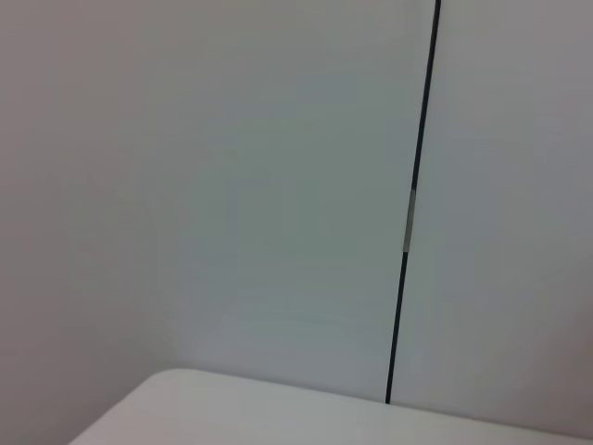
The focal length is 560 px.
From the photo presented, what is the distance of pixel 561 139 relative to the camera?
1.332ft

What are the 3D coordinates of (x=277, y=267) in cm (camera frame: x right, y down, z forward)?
(-1.0, 3.4, 45.0)

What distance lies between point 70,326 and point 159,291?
8.9 centimetres

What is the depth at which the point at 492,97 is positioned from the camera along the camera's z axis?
409 mm

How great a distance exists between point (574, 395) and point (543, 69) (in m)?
0.243

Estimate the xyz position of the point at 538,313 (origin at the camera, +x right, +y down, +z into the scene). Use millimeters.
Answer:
(185, 66, 425)

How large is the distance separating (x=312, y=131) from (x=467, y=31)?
13.0 cm

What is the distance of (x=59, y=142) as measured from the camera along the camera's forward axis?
468mm

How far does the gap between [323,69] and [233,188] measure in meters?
0.114

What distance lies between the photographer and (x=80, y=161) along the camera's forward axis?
46.7cm

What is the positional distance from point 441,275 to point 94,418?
0.324 meters

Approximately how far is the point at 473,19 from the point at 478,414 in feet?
0.975

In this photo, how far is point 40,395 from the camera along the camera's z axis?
1.673 feet

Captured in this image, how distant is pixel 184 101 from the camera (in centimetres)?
44.3

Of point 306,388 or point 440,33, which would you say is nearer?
point 440,33

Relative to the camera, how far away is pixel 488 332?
1.419 feet

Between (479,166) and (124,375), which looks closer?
(479,166)

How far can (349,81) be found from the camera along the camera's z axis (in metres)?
0.421

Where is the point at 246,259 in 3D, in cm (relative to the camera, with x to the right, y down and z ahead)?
(-3.6, 2.8, 45.4)

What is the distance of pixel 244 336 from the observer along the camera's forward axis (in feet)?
1.526

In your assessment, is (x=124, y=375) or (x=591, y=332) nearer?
(x=591, y=332)
